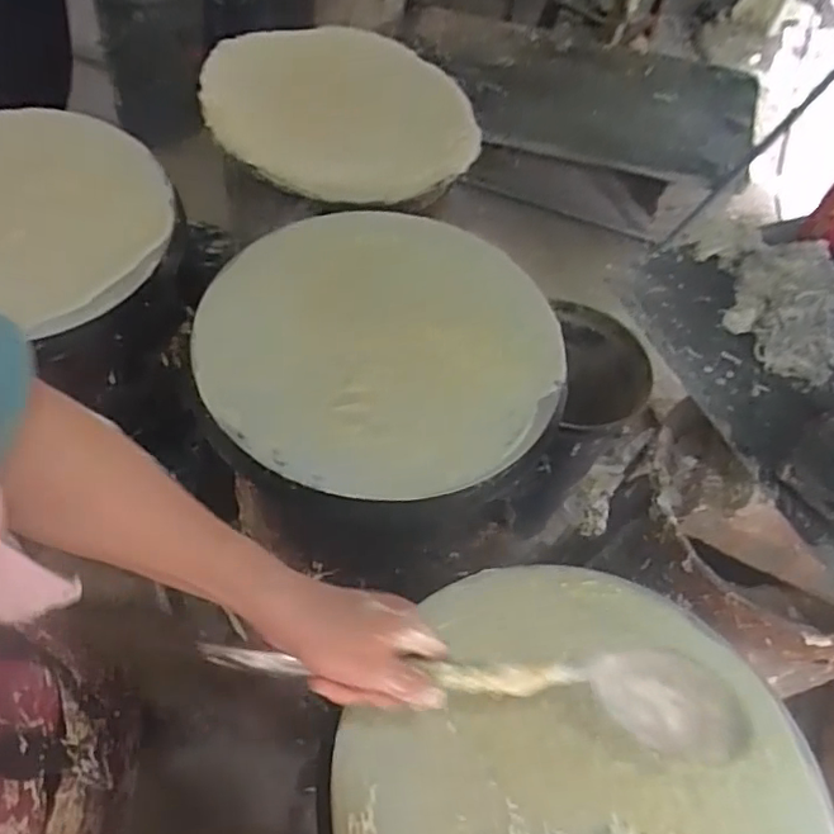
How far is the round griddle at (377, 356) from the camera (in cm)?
74.4
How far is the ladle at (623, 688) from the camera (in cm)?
45.1
